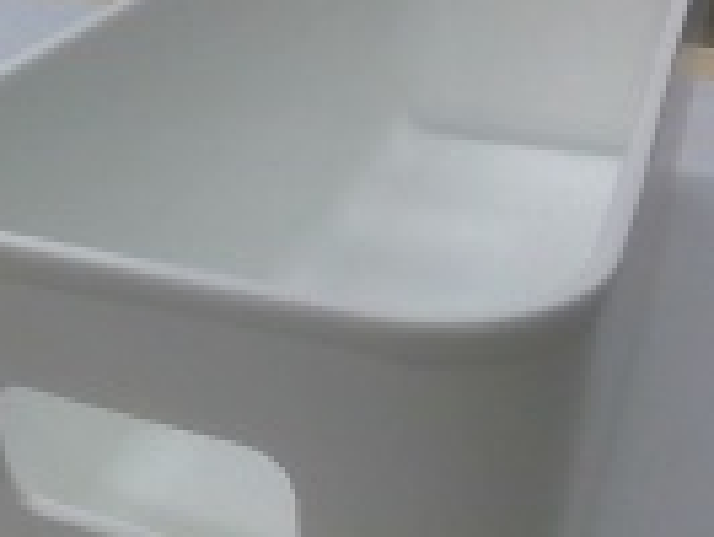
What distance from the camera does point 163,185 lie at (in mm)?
238

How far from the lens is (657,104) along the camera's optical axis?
0.168m

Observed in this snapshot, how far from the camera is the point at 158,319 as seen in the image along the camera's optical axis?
0.129m

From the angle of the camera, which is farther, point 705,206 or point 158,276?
point 705,206

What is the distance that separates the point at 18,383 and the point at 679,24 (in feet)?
0.411

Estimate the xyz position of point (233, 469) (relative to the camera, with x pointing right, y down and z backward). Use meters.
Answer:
(-0.027, 0.043, -0.253)

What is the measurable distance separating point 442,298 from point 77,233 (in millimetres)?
126

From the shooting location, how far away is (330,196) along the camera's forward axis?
13.48 inches

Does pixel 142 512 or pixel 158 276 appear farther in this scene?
pixel 142 512

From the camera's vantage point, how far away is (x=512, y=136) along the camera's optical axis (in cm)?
39.1

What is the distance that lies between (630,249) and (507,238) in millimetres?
184

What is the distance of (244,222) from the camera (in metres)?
0.285

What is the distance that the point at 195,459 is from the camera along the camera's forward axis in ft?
0.832

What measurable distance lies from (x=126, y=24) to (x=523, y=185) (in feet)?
0.599

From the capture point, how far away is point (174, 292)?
0.412 ft

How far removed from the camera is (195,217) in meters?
0.256

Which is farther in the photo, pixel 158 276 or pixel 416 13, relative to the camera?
pixel 416 13

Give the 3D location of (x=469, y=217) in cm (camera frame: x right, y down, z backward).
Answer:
(3.1, -1.5, -35.0)

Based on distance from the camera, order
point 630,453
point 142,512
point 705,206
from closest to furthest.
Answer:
point 142,512 < point 630,453 < point 705,206

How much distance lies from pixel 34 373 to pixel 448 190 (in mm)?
235

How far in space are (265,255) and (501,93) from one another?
0.402ft

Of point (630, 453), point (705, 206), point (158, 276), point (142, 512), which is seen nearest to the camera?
point (158, 276)

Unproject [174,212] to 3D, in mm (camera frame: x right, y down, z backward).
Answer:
(-39, -12, -246)
